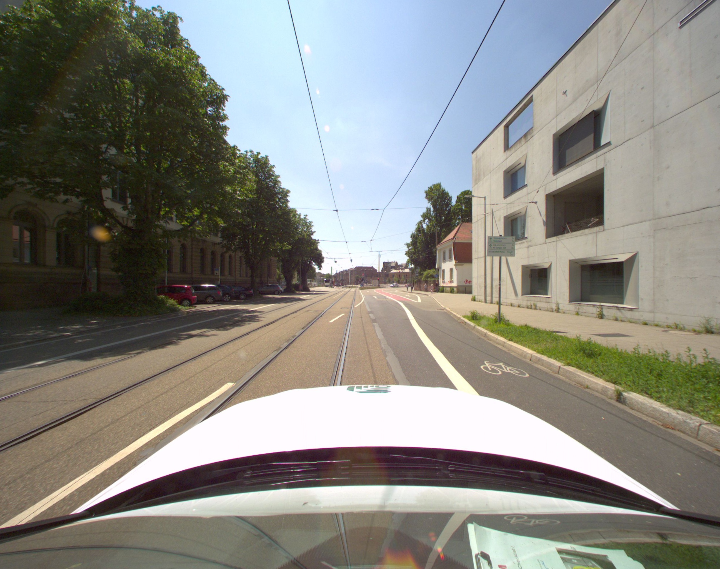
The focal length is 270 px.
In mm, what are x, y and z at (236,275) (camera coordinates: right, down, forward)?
(-18333, -994, 38507)

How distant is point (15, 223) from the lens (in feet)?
46.9

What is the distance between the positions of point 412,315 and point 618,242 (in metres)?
8.89

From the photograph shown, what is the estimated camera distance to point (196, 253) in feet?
94.4

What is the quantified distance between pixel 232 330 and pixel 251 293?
2005 centimetres

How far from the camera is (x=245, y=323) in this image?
32.5 feet

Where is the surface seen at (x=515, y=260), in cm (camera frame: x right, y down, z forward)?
(1006, -146, 1801)

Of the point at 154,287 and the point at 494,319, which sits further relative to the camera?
the point at 154,287

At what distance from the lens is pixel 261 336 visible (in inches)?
296

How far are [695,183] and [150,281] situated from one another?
22861 mm

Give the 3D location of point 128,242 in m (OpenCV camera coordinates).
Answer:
(-11.85, -2.02, 13.49)

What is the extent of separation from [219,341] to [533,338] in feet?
27.2

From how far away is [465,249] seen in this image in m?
39.6

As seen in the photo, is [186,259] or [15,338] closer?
[15,338]

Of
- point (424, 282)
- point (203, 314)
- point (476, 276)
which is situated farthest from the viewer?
point (424, 282)

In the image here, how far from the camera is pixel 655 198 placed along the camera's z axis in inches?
373

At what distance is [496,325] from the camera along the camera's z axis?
9763 mm

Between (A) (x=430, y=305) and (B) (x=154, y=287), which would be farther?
(A) (x=430, y=305)

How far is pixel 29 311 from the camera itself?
1261cm

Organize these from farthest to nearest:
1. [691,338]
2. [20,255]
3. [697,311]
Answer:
[20,255] → [697,311] → [691,338]

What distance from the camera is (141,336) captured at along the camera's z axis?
7558 mm

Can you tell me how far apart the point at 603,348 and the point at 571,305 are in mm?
8642

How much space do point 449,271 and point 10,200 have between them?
4263cm
